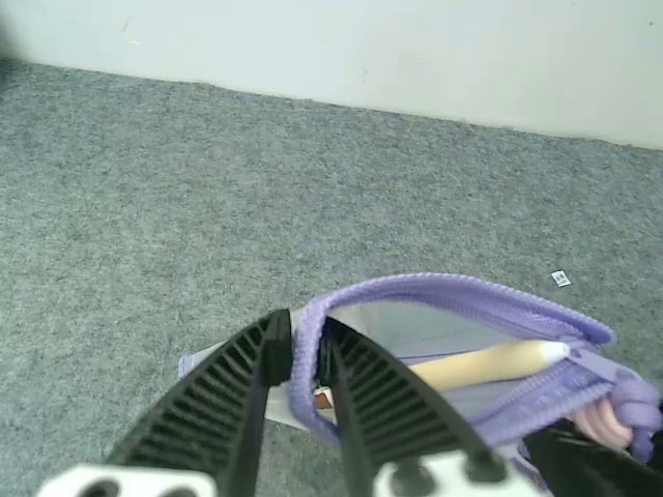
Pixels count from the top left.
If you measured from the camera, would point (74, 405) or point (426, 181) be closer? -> That's point (74, 405).
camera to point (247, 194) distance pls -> Close to 0.342 metres.
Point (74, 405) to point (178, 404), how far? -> roughly 0.215 metres
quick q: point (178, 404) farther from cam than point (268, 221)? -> No
